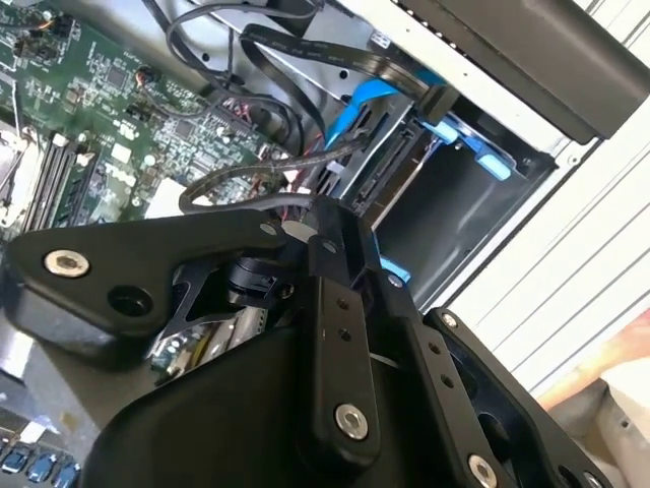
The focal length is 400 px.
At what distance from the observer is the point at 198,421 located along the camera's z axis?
62 millimetres

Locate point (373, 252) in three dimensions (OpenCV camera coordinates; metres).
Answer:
(0.016, 0.003, 0.134)

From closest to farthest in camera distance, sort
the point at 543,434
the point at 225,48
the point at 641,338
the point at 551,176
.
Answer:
the point at 543,434, the point at 551,176, the point at 225,48, the point at 641,338

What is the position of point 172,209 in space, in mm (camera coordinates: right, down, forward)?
(-128, -27, 340)

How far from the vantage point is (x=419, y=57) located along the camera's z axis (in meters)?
0.15

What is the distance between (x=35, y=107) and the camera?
31.0 cm

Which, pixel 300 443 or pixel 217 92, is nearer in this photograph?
pixel 300 443

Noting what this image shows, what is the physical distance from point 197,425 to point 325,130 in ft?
0.66

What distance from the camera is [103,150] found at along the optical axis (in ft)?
1.06

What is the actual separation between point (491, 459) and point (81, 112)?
0.35 m

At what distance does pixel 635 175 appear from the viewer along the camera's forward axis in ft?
1.11

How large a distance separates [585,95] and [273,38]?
128mm

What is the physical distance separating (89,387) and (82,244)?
2.7 centimetres

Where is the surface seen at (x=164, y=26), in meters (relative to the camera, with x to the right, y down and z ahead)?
(-0.116, -0.156, 0.289)

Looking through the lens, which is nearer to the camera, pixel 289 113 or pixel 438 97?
pixel 438 97

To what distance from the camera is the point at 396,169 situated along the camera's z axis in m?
0.20

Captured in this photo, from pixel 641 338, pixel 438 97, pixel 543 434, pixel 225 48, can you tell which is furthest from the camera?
pixel 641 338

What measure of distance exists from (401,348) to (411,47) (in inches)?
4.55

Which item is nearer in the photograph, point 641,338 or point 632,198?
point 632,198

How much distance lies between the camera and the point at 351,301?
9.6 centimetres

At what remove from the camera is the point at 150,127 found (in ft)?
1.03

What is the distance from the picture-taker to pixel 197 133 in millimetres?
317

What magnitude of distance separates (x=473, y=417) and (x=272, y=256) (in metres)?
0.06
